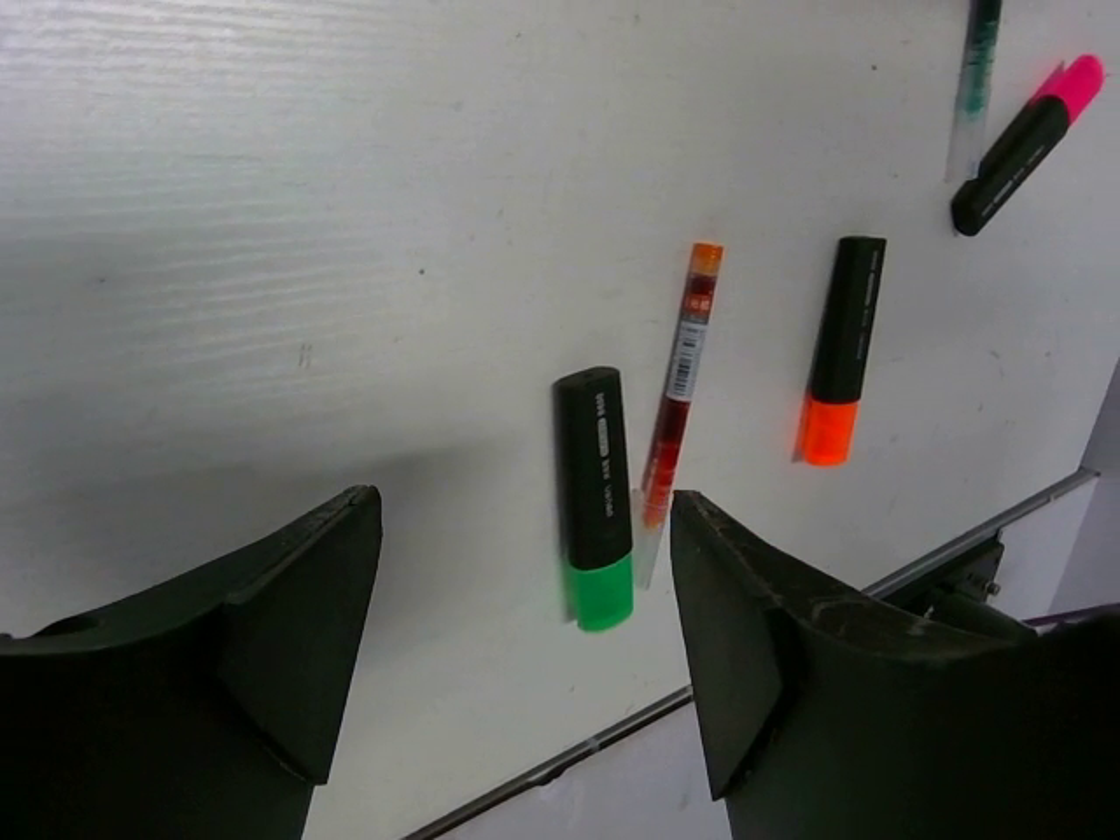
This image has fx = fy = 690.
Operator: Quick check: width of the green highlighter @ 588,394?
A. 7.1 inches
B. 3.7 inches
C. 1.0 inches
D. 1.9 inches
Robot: C
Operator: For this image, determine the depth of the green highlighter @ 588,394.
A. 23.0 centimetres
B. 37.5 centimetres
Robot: A
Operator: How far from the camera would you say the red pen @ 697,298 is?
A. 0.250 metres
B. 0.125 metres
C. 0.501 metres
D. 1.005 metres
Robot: A
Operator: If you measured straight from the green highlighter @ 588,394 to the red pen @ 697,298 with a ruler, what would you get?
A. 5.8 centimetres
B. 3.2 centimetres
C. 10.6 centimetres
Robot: A
